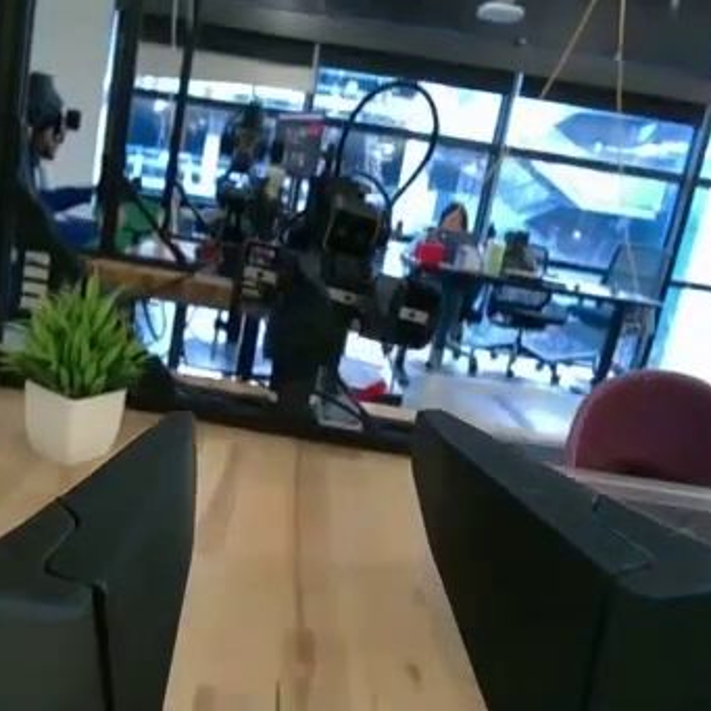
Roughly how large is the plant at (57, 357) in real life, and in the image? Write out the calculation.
True span ≈ 10.4 cm
Endpoints: (19, 377), (125, 322)
Apparent span = √((125 - 19)² + (377 - 322)²) = 119 px
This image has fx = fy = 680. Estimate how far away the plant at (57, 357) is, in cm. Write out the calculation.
Depth = focal length · true span / apparent span = 680 · 10.4 / 119 = 59.4 cm
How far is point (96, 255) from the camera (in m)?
1.92
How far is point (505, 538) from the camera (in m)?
0.08
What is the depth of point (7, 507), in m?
0.52
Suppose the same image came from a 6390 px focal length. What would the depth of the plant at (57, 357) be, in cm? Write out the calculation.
Depth = focal length · true span / apparent span = 6390 · 10.4 / 119 = 558.5 cm
